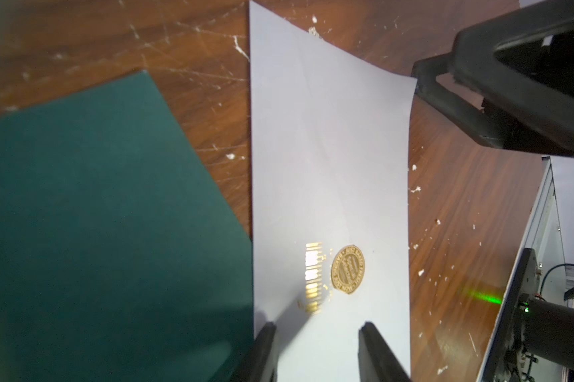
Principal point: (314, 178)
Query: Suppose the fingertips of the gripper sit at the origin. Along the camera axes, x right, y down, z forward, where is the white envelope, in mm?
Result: (8, -93, 17)
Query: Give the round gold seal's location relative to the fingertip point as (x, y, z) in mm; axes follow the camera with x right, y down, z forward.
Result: (16, -16, 22)
